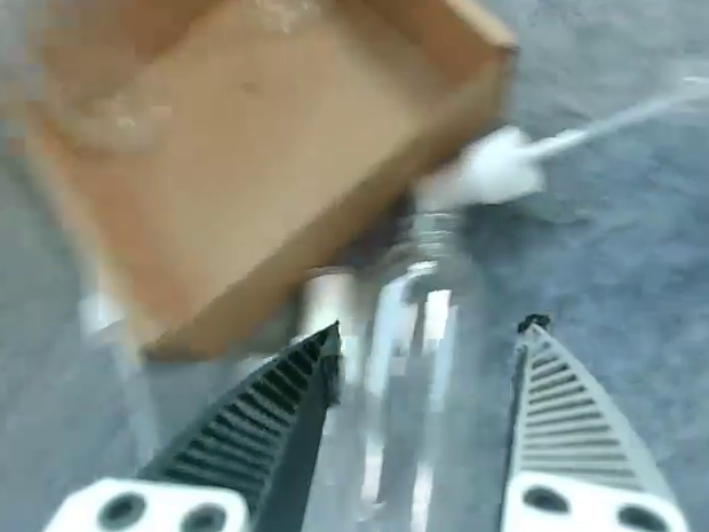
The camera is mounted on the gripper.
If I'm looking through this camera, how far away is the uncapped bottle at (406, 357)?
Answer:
189 millimeters
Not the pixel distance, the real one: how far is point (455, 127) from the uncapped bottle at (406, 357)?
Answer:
85 millimeters
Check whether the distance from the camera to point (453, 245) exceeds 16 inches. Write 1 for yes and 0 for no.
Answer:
0
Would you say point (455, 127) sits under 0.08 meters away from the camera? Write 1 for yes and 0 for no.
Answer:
0
